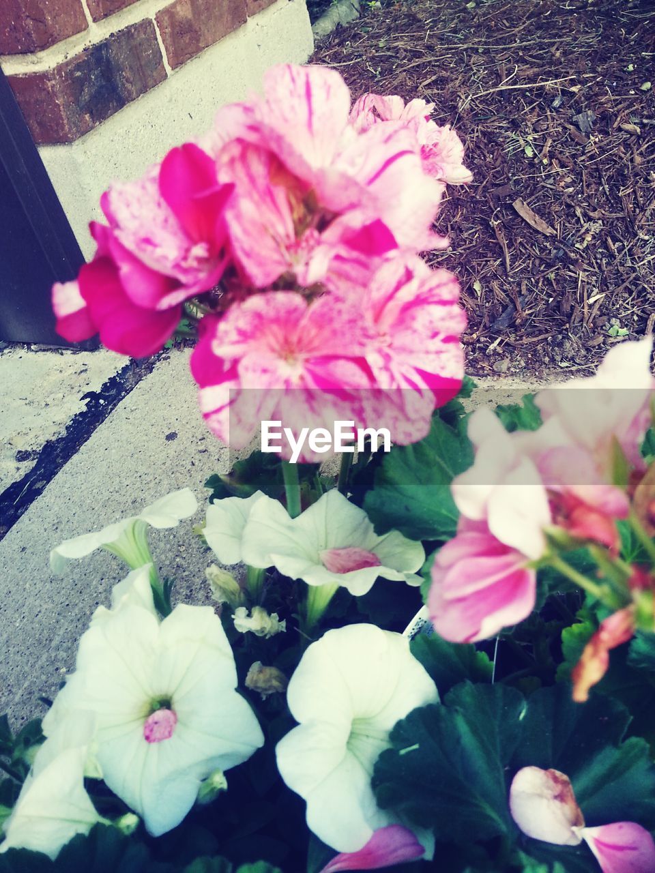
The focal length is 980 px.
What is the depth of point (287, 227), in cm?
26.0
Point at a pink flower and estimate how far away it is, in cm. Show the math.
Pixel: (280, 365)
Edges: (198, 383), (362, 346)
Size in the image = √((362 - 198)² + (383 - 346)²) = 168 px
Actual size ≈ 4.5 cm
Distance = focal length × actual size / size in the image = 980 × 4.5 / 168 = 26.2 cm
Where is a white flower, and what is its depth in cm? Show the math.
Pixel: (348, 727)
Edges: (326, 842), (370, 624)
Size in the image = √((370 - 326)² + (842 - 624)²) = 222 px
Actual size ≈ 7.6 cm
Distance = focal length × actual size / size in the image = 980 × 7.6 / 222 = 33.5 cm
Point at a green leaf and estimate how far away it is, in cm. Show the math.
Pixel: (453, 763)
Edges: (418, 824), (499, 686)
Size in the image = √((499 - 418)² + (824 - 686)²) = 160 px
Actual size ≈ 5.4 cm
Distance = focal length × actual size / size in the image = 980 × 5.4 / 160 = 33.1 cm
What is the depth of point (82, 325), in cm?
27.1
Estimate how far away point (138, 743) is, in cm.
33.7
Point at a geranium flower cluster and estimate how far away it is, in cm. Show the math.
Pixel: (290, 260)
Edges: (56, 284), (443, 243)
Size in the image = √((443 - 56)² + (284 - 243)²) = 389 px
Actual size ≈ 10.5 cm
Distance = focal length × actual size / size in the image = 980 × 10.5 / 389 = 26.5 cm
